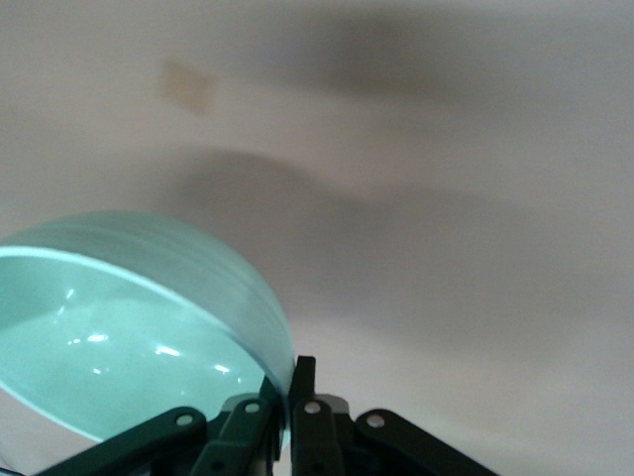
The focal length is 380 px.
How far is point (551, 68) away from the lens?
17.2 centimetres

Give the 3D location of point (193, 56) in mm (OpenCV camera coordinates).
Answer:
(-66, -96, 199)

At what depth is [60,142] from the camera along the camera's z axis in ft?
0.80

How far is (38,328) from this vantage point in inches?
6.34

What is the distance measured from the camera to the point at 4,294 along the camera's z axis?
14.9 cm

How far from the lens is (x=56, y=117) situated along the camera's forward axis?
0.768ft

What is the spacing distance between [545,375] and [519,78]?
0.705ft

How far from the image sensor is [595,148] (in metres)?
0.19

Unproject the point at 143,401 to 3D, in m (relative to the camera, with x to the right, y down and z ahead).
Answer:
(-0.083, 0.076, 0.179)

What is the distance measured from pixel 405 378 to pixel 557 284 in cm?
13.7

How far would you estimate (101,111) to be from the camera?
8.91 inches

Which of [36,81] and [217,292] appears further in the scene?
[36,81]

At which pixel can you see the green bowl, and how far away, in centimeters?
(130, 328), 17.9 centimeters

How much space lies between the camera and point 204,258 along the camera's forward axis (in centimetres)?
12.5

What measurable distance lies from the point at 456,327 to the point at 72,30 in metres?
0.29

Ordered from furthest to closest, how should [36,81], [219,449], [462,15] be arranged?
1. [36,81]
2. [462,15]
3. [219,449]

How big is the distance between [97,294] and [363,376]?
0.722 feet

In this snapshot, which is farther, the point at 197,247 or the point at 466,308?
the point at 466,308
